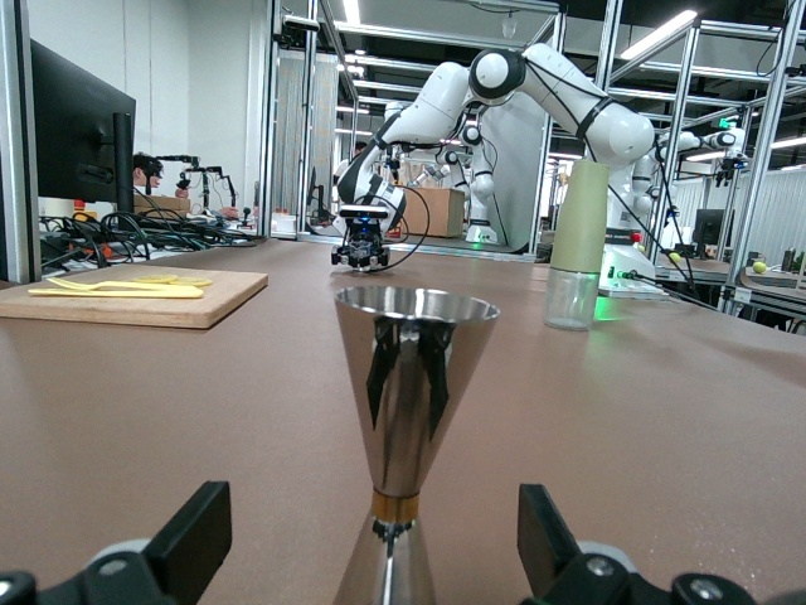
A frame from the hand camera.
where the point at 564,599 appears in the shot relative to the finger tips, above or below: Below.
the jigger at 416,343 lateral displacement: Right 13 millimeters.
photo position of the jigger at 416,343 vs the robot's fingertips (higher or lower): Higher.
